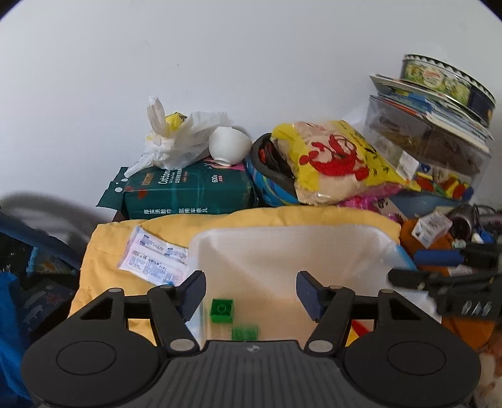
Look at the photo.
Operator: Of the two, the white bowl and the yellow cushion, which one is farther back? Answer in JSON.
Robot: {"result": "white bowl"}
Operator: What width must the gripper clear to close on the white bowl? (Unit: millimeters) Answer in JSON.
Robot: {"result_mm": 91}
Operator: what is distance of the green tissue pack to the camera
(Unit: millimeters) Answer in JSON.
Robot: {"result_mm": 439}
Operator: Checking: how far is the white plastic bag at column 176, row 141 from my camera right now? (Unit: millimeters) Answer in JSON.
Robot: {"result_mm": 410}
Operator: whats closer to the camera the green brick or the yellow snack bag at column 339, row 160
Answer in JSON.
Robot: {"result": "green brick"}
